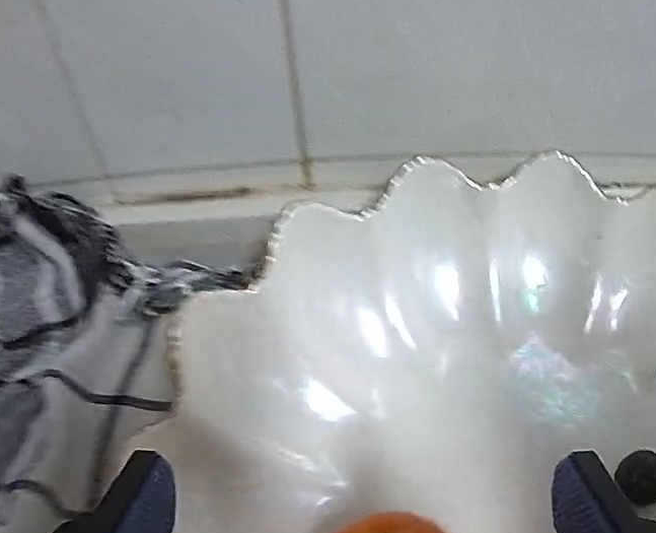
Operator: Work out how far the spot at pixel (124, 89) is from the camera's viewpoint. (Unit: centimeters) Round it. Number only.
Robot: 27
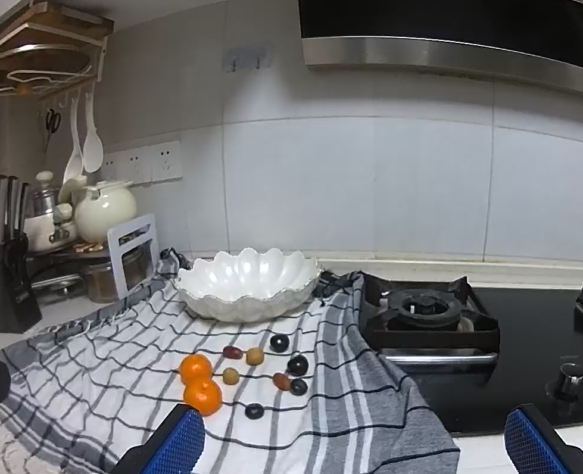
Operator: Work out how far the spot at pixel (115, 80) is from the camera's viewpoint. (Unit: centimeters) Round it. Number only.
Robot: 81
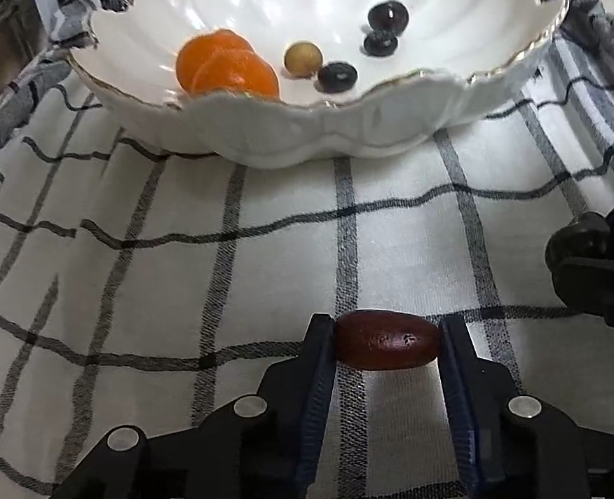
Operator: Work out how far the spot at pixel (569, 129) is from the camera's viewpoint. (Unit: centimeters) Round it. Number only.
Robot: 20
